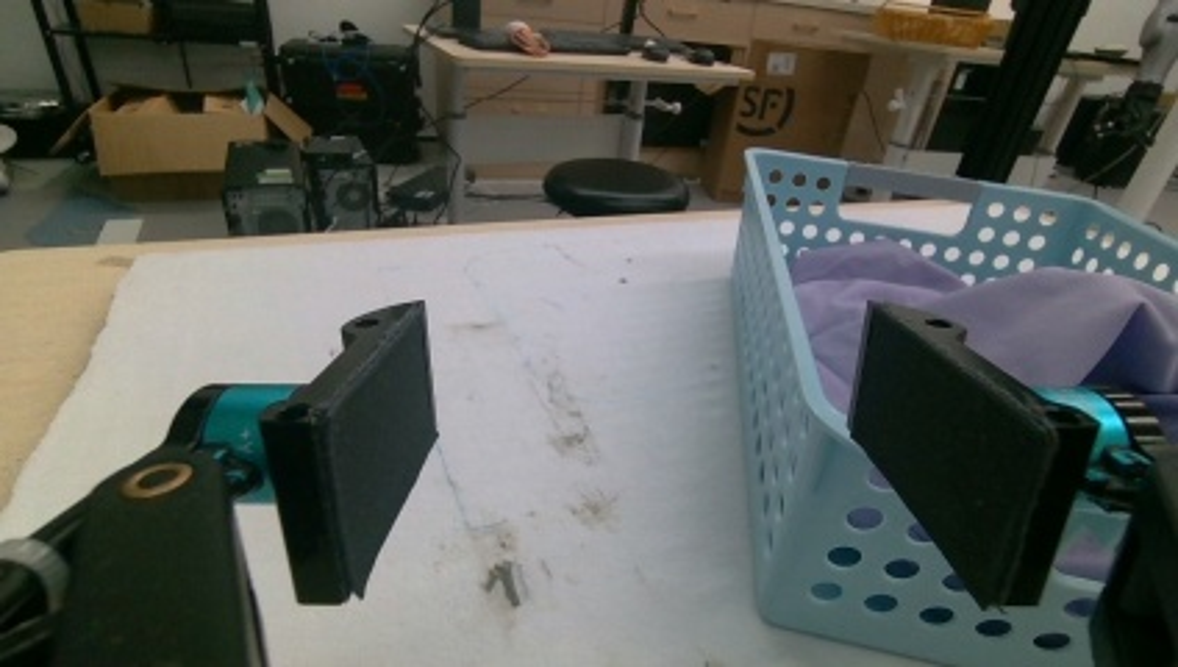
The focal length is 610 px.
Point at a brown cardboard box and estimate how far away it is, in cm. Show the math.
Pixel: (787, 112)
Endpoints: (718, 108), (839, 138)
Size in the image = √((839 − 718)² + (138 − 108)²) = 125 px
Physical size ≈ 54.9 cm
Depth = focal length × physical size ÷ size in the image = 610 × 54.9 ÷ 125 = 267.9 cm
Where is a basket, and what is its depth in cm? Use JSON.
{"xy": [857, 582], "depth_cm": 16.5}
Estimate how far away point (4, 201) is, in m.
1.979
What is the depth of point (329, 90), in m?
2.445
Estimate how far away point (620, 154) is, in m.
2.009
